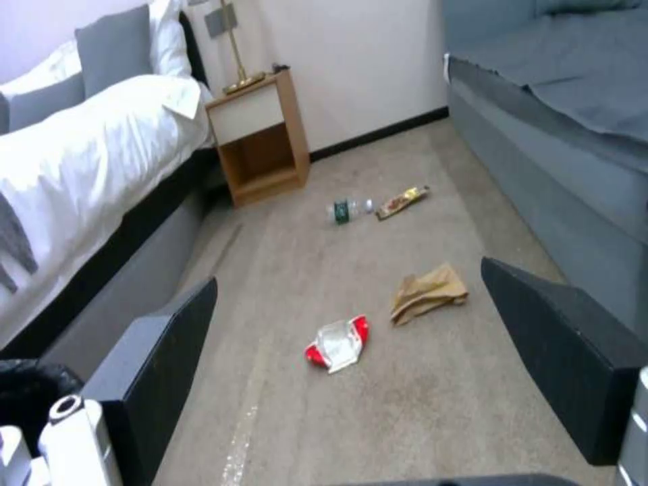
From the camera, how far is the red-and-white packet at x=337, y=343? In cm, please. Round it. 77
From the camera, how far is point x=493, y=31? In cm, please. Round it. 153
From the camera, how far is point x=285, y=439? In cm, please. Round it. 67
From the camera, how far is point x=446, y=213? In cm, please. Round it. 112
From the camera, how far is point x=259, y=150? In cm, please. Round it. 204
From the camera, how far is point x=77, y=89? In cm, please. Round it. 165
